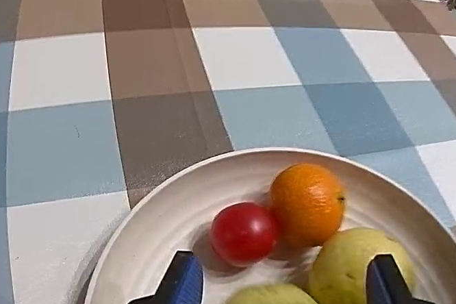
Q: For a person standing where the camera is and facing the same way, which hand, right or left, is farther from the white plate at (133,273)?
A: Right
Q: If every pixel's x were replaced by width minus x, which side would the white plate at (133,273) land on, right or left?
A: Right
